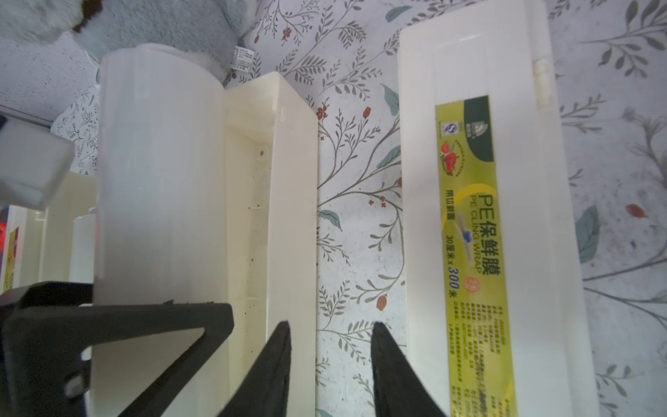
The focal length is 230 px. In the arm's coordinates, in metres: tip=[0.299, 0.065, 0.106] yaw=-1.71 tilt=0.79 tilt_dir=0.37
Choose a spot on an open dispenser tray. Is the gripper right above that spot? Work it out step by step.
Open dispenser tray: at (292, 181)
Where the gripper would land: (387, 300)
Offset right in the image ≈ -0.063 m
Offset up in the image ≈ 0.085 m
Image right, in the arm's axes = (cos(yaw), sin(yaw)) = (cos(-1.71), sin(-1.71)) = (-0.139, -0.990)
Image up, in the arm's axes = (-sin(yaw), cos(yaw)) = (0.990, -0.139)
Move = offset right · image right + offset up · image up = -0.063 · (-0.139, -0.990) + 0.085 · (0.990, -0.139) = (0.093, 0.051) m
New position = tip + move = (0.299, 0.065) + (0.093, 0.051) = (0.392, 0.116) m
Distance to move = √(0.093² + 0.051²) = 0.106 m
Lined up (within 0.02 m)? 0.106 ≥ 0.02, so no
